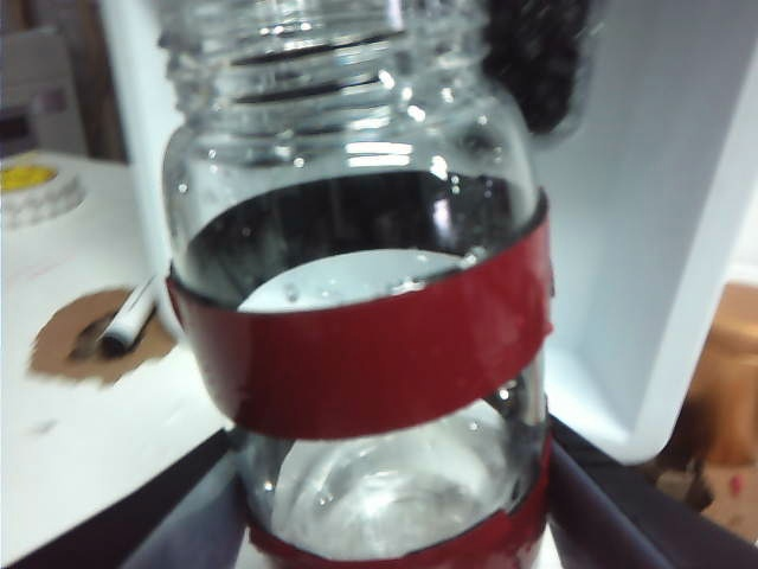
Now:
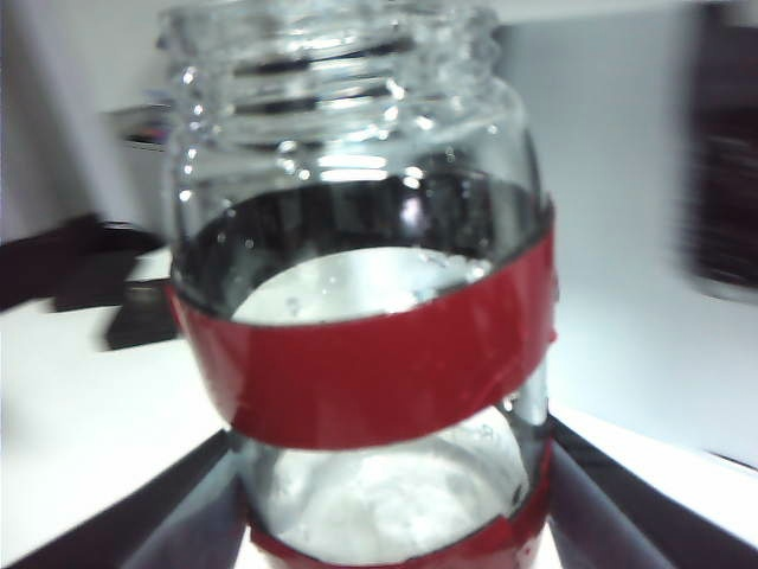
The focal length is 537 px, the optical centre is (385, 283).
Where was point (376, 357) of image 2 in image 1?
moved
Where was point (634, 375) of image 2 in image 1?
hidden
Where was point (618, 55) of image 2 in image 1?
out of view
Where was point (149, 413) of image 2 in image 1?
out of view
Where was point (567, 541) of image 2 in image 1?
on the gripper
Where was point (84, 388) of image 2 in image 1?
out of view
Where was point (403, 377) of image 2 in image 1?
moved
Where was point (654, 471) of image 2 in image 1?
hidden
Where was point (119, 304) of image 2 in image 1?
out of view
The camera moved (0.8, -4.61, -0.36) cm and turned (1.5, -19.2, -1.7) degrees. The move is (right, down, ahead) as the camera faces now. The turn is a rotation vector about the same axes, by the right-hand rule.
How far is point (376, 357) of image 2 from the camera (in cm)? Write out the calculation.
Same point in image 1: it moved, so can't triangulate
Depth ≈ 6.5 cm
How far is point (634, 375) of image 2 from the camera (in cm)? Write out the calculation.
Same point in image 1: hidden, so can't triangulate
Depth ≈ 24.2 cm
